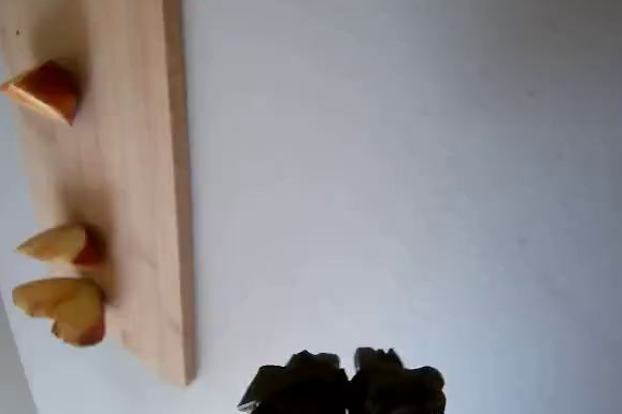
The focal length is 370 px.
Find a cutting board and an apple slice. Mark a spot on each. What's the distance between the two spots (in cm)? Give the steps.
Cutting board: pixel (89, 4), depth: about 16.2 cm
Apple slice: pixel (46, 88), depth: about 17.7 cm
Gap in the image plane: about 4.2 cm
Depth gap = 17.7 - 16.2 = 1.5 cm
Total distance = sqrt(gap in the image plane^2 + depth gap^2) = sqrt(4.2^2 + 1.5^2) = 4.5 cm
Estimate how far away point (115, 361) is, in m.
0.31
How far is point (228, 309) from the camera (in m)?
0.20
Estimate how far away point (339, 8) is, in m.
0.12
